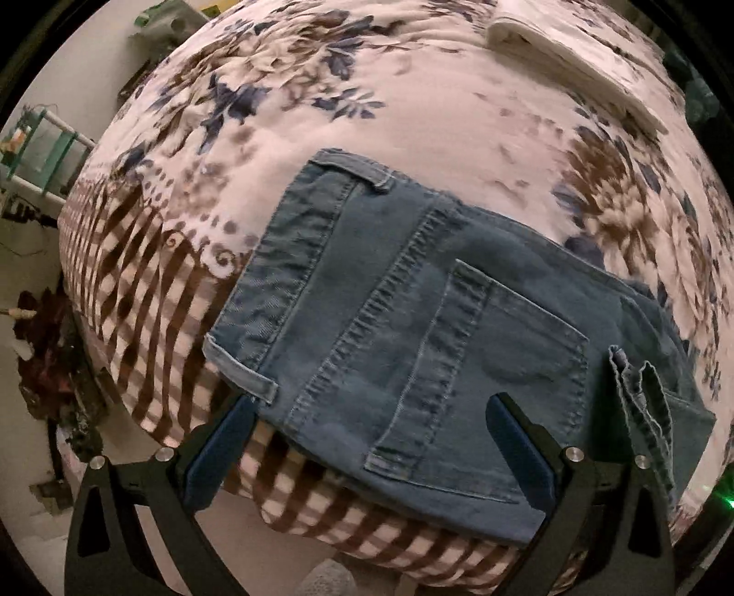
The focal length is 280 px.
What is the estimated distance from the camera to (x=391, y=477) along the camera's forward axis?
15.1 cm

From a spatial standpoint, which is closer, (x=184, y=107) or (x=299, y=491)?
(x=299, y=491)

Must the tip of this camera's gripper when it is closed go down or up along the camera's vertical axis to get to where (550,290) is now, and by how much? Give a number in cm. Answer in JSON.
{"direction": "up", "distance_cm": 4.8}

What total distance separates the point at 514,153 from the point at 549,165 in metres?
0.037

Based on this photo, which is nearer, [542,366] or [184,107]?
[542,366]

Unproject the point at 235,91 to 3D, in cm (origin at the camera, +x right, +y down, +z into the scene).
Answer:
(-16.1, -26.3, 23.3)

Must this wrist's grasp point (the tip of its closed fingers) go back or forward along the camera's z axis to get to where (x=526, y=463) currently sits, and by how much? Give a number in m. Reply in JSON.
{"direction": "back", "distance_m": 0.061}

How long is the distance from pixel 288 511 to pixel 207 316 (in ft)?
0.541

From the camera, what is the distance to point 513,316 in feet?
0.560

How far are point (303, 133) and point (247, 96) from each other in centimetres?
11.3

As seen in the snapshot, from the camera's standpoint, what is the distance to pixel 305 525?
0.544ft

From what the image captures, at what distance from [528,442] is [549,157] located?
0.259 m

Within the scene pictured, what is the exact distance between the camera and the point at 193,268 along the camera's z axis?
203 millimetres

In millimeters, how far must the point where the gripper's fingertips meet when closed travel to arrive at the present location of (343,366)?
39

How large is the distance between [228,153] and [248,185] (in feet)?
0.191

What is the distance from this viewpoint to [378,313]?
0.172m

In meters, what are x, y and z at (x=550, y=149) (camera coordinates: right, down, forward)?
(0.178, -0.157, 0.199)

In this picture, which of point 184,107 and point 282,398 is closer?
point 282,398

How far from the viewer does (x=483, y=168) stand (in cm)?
20.3

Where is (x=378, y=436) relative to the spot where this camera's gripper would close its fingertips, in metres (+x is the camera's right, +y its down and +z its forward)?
(0.006, 0.042, 0.027)

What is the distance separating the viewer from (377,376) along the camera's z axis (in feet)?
0.547

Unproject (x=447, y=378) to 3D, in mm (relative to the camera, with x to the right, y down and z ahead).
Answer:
(49, 43, 167)

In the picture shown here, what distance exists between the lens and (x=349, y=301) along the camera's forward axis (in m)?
0.172

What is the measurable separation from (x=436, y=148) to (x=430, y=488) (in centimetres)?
26.0

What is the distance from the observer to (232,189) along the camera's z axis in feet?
0.705
